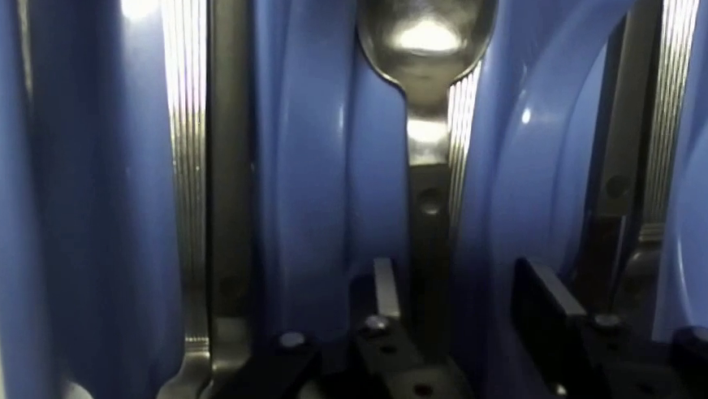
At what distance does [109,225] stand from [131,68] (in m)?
0.042

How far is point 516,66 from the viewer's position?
0.160m

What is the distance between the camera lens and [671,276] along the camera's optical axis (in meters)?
0.185

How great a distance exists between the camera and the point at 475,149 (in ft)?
0.549

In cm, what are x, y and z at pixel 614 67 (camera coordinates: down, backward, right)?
(-4.0, -17.2, 7.9)

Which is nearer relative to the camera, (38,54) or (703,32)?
(38,54)

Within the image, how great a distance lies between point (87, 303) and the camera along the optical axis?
0.455 ft

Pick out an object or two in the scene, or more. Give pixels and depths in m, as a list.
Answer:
- ribbed metal handle (464,127): 0.166 m
- blue cutlery tray (315,103): 0.151 m
- metal spoon (427,30): 0.158 m

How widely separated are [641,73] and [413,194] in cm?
7.9

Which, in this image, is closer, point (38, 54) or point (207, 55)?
point (38, 54)

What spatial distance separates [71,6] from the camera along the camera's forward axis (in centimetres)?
13.1

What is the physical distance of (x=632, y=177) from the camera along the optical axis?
0.180 metres

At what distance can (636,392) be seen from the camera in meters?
0.093

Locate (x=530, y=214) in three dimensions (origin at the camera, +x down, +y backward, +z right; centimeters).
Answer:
(0.5, -17.5, 5.6)

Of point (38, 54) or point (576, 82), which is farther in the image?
point (576, 82)

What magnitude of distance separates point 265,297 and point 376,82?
7.0 cm

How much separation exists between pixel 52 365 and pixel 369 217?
91 mm

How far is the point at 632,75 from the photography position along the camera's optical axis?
0.565 ft
